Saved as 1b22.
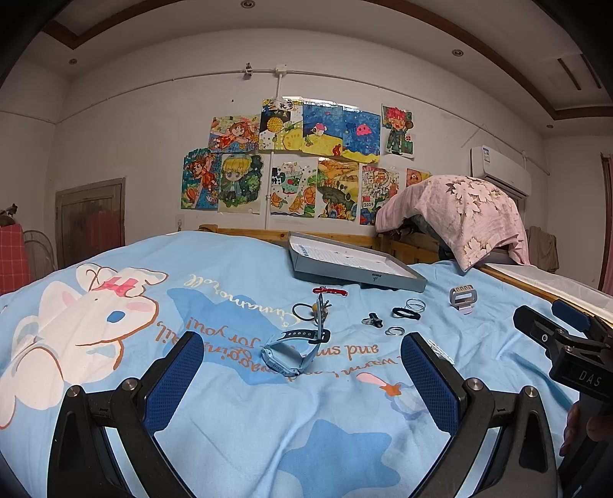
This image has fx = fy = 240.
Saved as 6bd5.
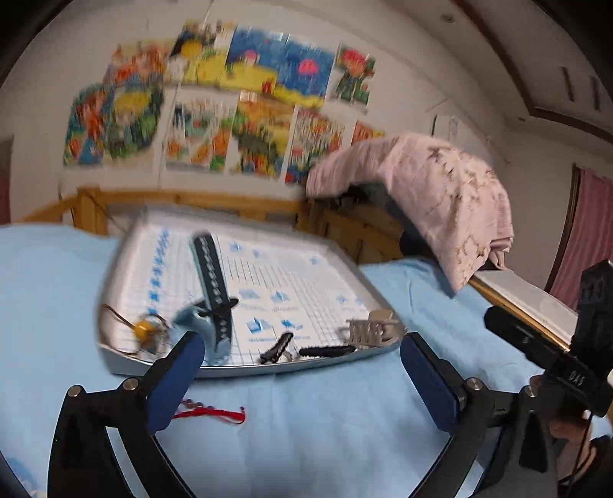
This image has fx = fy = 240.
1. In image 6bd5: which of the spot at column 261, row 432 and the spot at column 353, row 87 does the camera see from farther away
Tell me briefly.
Probably the spot at column 353, row 87.
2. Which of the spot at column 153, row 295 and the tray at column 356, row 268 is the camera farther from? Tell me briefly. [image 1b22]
Looks like the tray at column 356, row 268.
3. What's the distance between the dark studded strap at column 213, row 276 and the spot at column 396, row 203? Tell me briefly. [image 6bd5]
Close to 540 mm.
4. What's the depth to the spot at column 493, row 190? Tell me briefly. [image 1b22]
Depth: 671 mm.
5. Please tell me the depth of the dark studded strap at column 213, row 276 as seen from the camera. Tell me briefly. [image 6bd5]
Roughly 146 mm from the viewpoint.
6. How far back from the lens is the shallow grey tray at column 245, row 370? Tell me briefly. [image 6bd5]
About 173 mm.
